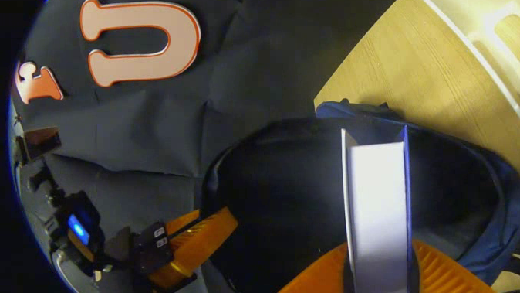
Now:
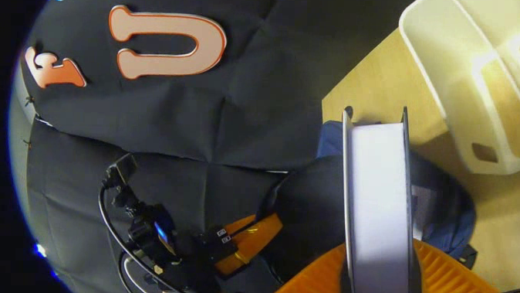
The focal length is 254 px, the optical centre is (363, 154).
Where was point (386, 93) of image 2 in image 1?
[386, 76]
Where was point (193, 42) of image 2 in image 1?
[165, 36]
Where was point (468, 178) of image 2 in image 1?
[504, 153]
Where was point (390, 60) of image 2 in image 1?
[385, 38]
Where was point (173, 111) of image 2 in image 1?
[152, 122]
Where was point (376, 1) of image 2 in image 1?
out of view
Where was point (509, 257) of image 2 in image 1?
out of view
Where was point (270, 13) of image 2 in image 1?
out of view
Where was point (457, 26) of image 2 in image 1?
out of view
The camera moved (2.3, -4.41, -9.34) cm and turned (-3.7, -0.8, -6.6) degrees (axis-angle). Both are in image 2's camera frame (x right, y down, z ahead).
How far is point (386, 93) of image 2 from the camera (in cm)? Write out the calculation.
Same point in image 1: (386, 76)
Lens distortion: too large to triangulate
Estimated depth ~ 56.8 cm
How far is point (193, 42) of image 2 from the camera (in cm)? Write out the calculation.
Same point in image 1: (165, 36)
Lens distortion: too large to triangulate
Estimated depth ~ 38.2 cm
